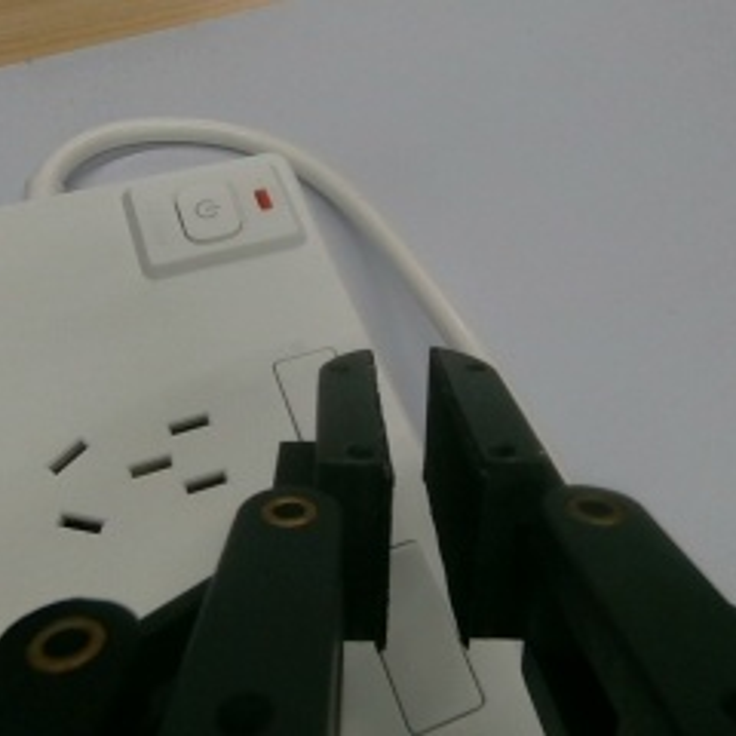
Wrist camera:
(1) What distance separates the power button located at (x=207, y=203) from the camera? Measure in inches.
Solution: 6 in.
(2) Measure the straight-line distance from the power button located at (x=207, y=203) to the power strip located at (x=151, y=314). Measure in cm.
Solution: Around 3 cm.
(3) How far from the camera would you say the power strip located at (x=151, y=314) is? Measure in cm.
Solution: The camera is 14 cm from the power strip located at (x=151, y=314).
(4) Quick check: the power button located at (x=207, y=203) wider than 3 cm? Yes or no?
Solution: no
